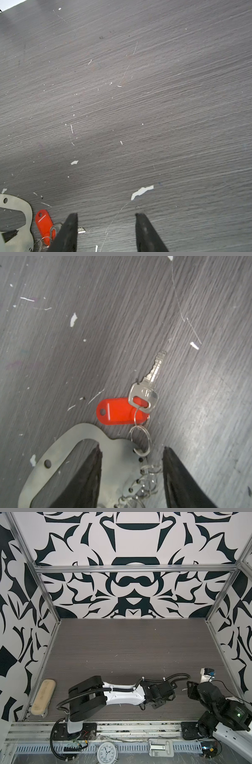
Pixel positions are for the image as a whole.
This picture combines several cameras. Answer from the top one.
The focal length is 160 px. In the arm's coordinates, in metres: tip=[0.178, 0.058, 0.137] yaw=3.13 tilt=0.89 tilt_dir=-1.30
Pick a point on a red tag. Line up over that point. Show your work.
Red tag: pixel (43, 221)
Going straight down, the gripper lands at: (138, 207)
Offset right in the image ≈ -0.142 m
Offset up in the image ≈ -0.019 m
Image right, in the arm's axes = (cos(yaw), sin(yaw)) = (cos(3.13), sin(3.13)) = (-1.000, 0.012)
Image up, in the arm's axes = (-sin(yaw), cos(yaw)) = (-0.012, -1.000)
Move = offset right × image right + offset up × image up = -0.142 × (-1.000, 0.012) + (-0.019) × (-0.012, -1.000) = (0.142, 0.017) m
New position = tip + move = (0.178, 0.058) + (0.142, 0.017) = (0.320, 0.075) m
Length of the move = √(0.142² + 0.017²) = 0.143 m
Lined up before moving (within 0.02 m)? 0.143 ≥ 0.02, so no
